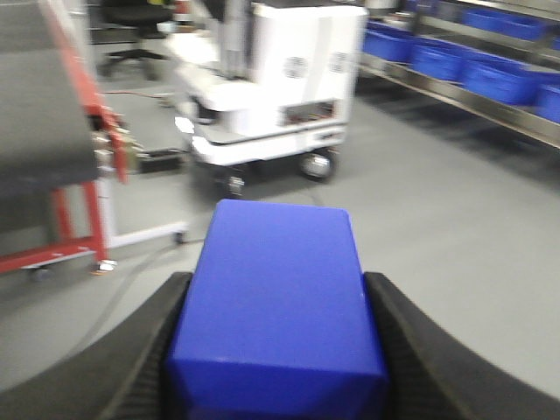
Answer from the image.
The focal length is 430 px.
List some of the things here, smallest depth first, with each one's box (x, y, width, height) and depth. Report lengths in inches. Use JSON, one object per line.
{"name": "conveyor belt", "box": [0, 0, 98, 198], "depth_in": 28.7}
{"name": "white mobile robot cart", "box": [165, 0, 202, 196], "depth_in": 69.4}
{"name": "blue plastic bin", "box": [462, 61, 98, 45], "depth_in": 90.7}
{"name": "blue plastic bin", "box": [411, 45, 54, 36], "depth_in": 106.7}

